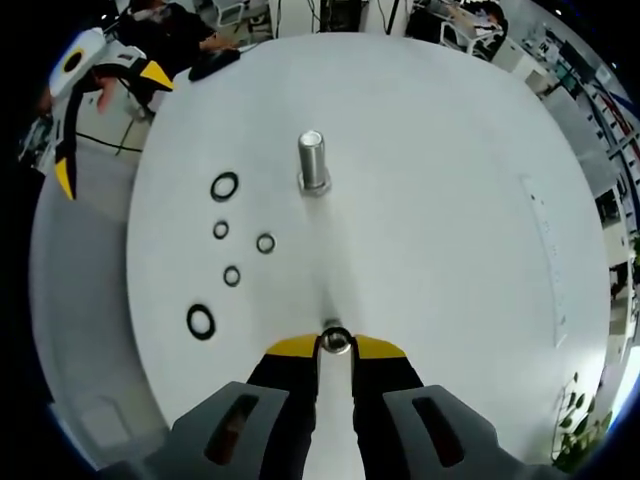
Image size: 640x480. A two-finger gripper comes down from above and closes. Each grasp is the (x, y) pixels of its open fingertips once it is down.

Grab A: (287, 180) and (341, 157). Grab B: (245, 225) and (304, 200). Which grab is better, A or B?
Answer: A

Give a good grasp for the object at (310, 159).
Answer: [[287, 170], [336, 160]]

